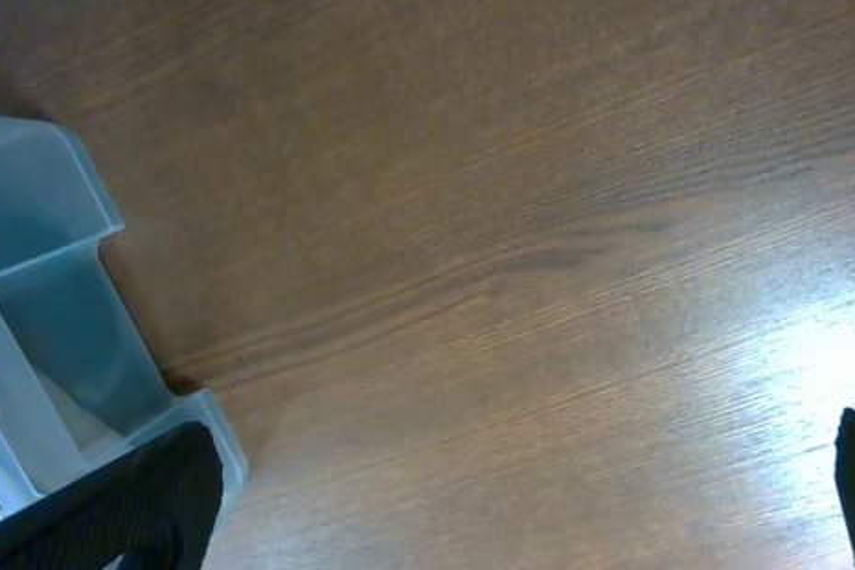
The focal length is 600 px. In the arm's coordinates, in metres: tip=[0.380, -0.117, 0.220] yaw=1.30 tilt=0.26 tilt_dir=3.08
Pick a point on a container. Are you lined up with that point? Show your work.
Container: at (15, 276)
Where the gripper would land: (527, 228)
Gap right in the image: about -0.235 m
Gap up in the image: about -0.016 m
Image right, in the arm's axes = (cos(yaw), sin(yaw)) = (cos(1.30), sin(1.30)) = (0.267, 0.964)
Image up, in the arm's axes = (-sin(yaw), cos(yaw)) = (-0.964, 0.267)
Move = gap right * image right + gap up * image up = -0.235 * (0.267, 0.964) + (-0.016) * (-0.964, 0.267) = (-0.047, -0.231) m
Target = tip + move = (0.380, -0.117) + (-0.047, -0.231) = (0.333, -0.348) m
Length of the move = sqrt((-0.047)^2 + (-0.231)^2) = 0.236 m
Lined up (within 0.02 m)? 0.236 >= 0.02, so no
